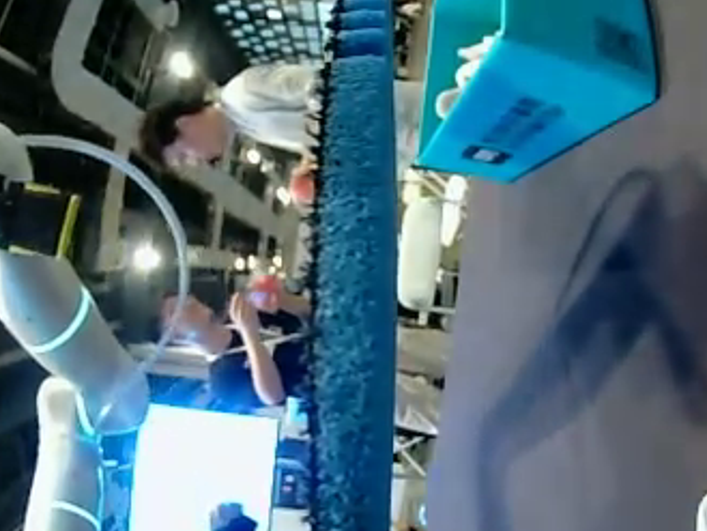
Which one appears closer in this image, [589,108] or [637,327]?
[637,327]

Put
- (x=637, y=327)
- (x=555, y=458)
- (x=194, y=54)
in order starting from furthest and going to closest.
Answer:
(x=194, y=54), (x=555, y=458), (x=637, y=327)

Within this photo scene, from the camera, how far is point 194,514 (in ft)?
5.33

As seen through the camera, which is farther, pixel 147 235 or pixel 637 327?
pixel 147 235

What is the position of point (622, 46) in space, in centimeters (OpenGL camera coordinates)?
(21.0, 19.5, -29.4)

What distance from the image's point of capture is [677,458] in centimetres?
22.0

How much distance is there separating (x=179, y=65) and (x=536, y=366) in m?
7.65

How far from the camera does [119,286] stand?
598.8 cm

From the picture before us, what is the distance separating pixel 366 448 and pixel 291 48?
27.959 ft

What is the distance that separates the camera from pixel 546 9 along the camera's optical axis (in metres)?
0.29

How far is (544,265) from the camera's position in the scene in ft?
1.63

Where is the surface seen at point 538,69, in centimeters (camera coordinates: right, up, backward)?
(14.3, 16.6, -32.3)

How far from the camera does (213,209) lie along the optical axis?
7.43m

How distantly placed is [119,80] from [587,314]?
22.150ft

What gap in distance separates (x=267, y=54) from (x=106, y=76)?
10.648 ft

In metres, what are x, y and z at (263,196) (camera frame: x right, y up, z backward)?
(-1.541, 1.227, -7.691)

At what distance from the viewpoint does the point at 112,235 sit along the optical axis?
228.55 inches

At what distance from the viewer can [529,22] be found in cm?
29.0

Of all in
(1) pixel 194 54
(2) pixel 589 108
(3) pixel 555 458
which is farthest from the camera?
(1) pixel 194 54

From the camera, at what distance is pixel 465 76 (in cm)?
49.5

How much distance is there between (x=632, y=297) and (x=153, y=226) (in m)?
7.01

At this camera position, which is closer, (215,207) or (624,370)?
(624,370)

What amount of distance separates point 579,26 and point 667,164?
127 millimetres
